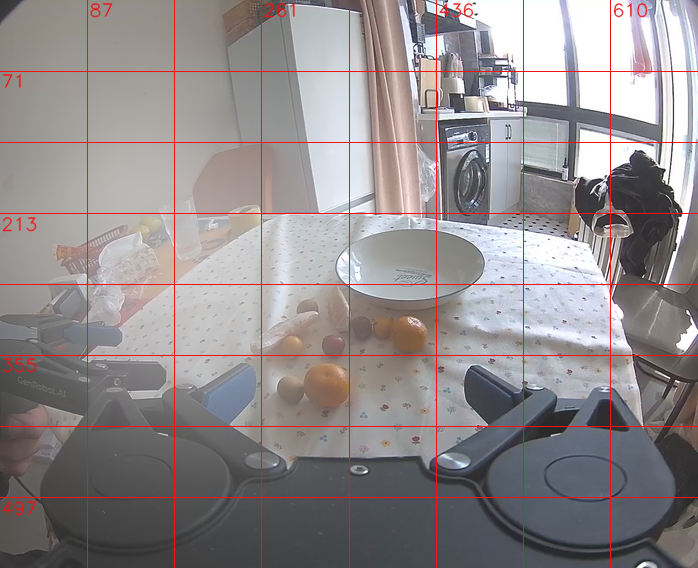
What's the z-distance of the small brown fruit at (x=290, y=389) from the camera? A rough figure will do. roughly 295 mm
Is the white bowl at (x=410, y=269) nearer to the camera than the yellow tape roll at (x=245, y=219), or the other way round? the white bowl
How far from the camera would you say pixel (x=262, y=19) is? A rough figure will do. roughly 975 mm
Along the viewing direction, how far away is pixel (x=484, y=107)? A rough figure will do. roughly 1822 mm
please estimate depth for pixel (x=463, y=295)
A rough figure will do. roughly 423 mm
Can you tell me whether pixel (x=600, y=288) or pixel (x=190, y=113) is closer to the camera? pixel (x=600, y=288)
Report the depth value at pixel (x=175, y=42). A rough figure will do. roughly 991 mm
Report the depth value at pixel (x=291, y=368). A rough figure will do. roughly 344 mm
